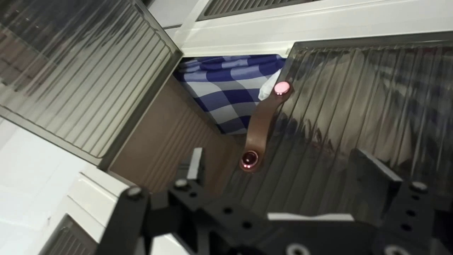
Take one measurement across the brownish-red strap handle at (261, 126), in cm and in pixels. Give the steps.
True span ≈ 9.2 cm
Opposite edges: (243, 170), (281, 81)
Span in the image = √((281 − 243)² + (170 − 81)²) = 97 px
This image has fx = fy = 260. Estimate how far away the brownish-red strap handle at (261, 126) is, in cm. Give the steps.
Distance from the camera = focal length × true span / span in the image = 260 × 9.2 / 97 = 24.7 cm
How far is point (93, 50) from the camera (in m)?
0.313
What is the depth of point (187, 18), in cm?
42.5
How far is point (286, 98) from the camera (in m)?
0.239
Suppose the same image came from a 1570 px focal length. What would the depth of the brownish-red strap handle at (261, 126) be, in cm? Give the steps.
Distance from the camera = focal length × true span / span in the image = 1570 × 9.2 / 97 = 148.9 cm
